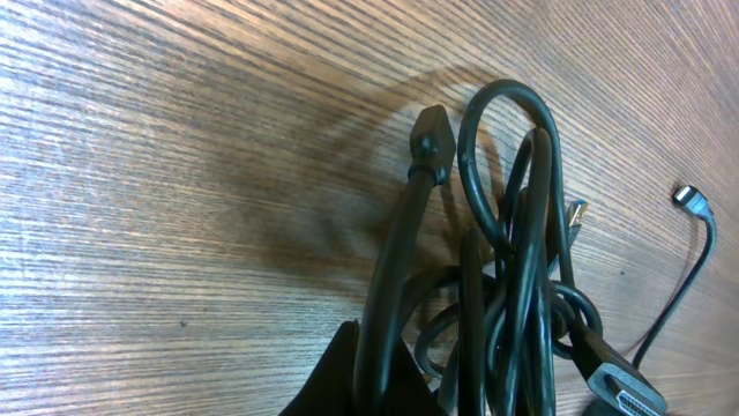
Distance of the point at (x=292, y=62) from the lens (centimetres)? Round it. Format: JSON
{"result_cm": 11}

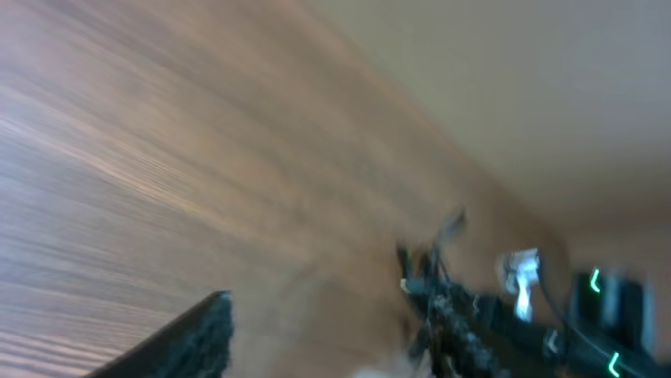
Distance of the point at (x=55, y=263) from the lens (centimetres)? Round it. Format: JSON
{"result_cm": 24}

